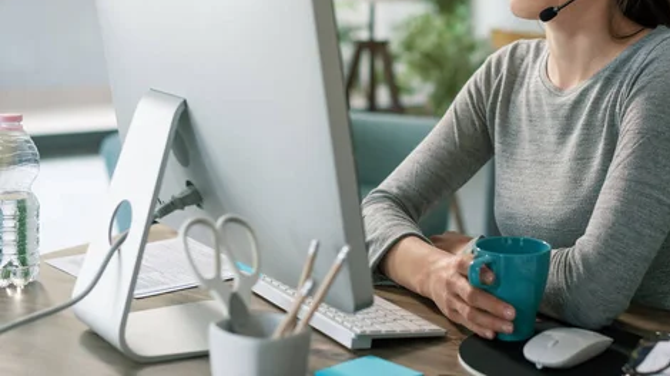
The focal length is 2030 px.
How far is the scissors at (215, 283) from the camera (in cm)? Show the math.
Opposite edges: (212, 220), (248, 334)
Actual size across the view ~ 11.8 cm
Size in pixels = sqrt((248 - 212)**2 + (334 - 220)**2) = 120 px
Depth = focal length * actual size / size in pixels = 2030 * 11.8 / 120 = 199.6 cm
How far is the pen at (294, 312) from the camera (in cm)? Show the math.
Opposite edges: (312, 278), (277, 338)
Actual size across the view ~ 6.8 cm
Size in pixels = sqrt((312 - 277)**2 + (338 - 278)**2) = 69 px
Depth = focal length * actual size / size in pixels = 2030 * 6.8 / 69 = 200.1 cm
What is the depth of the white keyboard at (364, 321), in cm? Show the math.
Opposite edges: (258, 295), (445, 330)
Actual size across the view ~ 21.3 cm
Size in pixels = sqrt((445 - 258)**2 + (330 - 295)**2) = 190 px
Depth = focal length * actual size / size in pixels = 2030 * 21.3 / 190 = 227.6 cm
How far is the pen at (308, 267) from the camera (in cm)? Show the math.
Opposite edges: (314, 239), (298, 290)
Actual size across the view ~ 5.2 cm
Size in pixels = sqrt((314 - 298)**2 + (290 - 239)**2) = 53 px
Depth = focal length * actual size / size in pixels = 2030 * 5.2 / 53 = 199.2 cm
